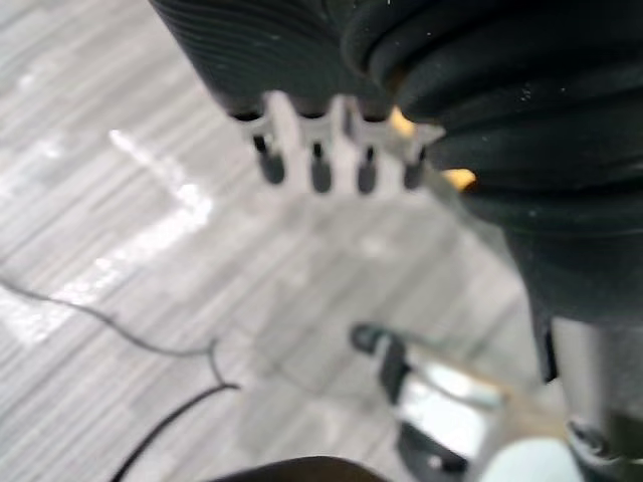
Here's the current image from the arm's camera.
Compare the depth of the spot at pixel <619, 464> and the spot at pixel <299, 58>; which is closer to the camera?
spot at pixel <299, 58>

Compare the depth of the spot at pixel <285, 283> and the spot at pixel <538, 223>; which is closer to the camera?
spot at pixel <538, 223>

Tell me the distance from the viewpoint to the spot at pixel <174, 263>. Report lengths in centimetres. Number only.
57.0

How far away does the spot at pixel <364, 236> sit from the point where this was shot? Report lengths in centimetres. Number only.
61.4

